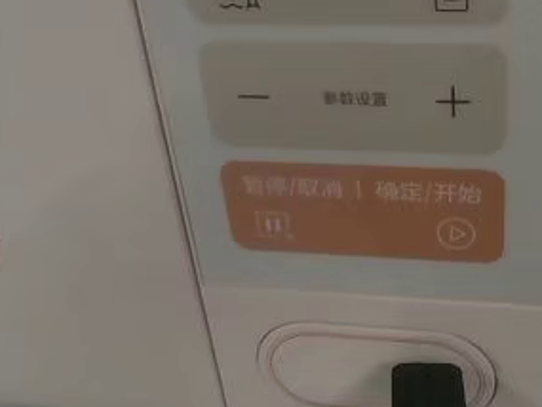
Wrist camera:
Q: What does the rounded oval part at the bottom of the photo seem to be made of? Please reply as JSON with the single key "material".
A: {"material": "plastic"}
Q: Tell me the distance from the viewpoint to the oval button at column 324, row 366.
A: ~18.5 centimeters.
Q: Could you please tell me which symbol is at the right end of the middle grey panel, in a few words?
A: A plus sign
Q: In this picture, how far from the camera is the surface at column 250, row 310?
A: ~18.0 centimeters.
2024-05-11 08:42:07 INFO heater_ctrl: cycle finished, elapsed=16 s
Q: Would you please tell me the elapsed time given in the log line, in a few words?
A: 16 s
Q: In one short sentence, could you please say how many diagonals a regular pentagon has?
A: A regular pentagon has five diagonals.
Q: Depth to the surface at column 198, row 204, please.
A: ~16.6 centimeters.
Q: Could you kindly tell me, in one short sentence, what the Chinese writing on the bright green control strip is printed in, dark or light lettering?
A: The lettering is light, but the strip is orange rather than green.
